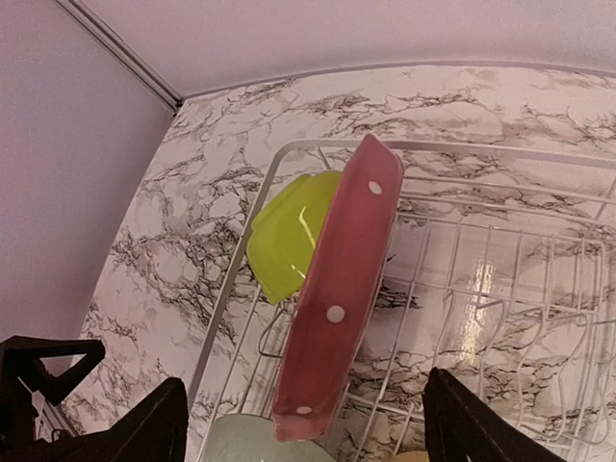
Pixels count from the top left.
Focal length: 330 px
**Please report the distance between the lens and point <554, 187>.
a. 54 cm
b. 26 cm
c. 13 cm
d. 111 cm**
b.

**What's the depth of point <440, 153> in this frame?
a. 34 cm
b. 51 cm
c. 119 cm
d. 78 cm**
a.

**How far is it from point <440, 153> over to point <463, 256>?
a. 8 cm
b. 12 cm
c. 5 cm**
b.

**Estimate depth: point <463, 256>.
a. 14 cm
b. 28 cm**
b.

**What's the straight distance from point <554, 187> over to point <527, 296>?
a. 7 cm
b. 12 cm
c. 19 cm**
b.

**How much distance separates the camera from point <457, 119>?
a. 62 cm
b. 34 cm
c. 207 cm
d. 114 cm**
b.

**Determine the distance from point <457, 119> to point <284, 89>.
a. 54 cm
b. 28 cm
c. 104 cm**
b.

